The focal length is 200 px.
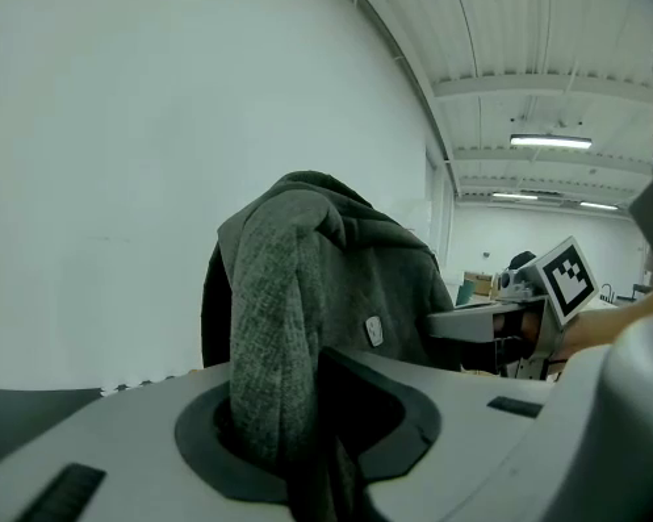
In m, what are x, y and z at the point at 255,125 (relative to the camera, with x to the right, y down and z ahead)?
(-0.212, -0.416, 0.503)

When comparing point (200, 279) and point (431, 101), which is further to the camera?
point (431, 101)

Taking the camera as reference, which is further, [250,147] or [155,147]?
[250,147]

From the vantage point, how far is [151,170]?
0.323 meters

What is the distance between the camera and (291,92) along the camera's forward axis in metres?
0.571

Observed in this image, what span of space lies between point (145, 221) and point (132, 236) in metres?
0.045

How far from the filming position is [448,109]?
187.6 centimetres

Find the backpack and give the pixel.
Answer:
(373,288)

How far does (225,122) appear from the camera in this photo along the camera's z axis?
0.430 metres

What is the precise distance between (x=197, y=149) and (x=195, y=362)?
602mm

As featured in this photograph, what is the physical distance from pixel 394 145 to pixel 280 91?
1073 mm

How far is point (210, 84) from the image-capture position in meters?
0.364

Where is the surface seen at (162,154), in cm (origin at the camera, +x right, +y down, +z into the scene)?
(-37.9, -24.6, 33.2)

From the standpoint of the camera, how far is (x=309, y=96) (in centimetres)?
64.2

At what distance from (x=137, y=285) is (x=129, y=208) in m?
0.181

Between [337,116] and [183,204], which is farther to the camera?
[337,116]

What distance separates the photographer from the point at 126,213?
0.987 feet

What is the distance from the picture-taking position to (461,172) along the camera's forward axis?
11.249 feet
